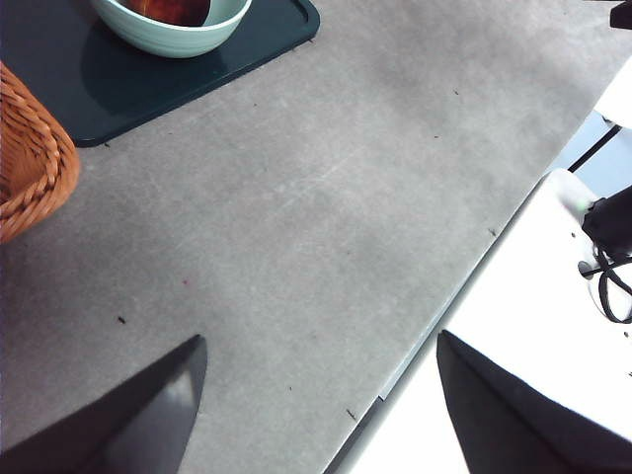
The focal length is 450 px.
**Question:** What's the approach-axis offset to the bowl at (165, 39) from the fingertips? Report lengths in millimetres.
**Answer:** 233 mm.

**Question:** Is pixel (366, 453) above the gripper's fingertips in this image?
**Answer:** No.

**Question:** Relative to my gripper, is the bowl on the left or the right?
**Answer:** Left.

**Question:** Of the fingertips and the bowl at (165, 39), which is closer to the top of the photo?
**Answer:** The bowl at (165, 39).

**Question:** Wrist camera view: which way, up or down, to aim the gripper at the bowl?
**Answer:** Up.

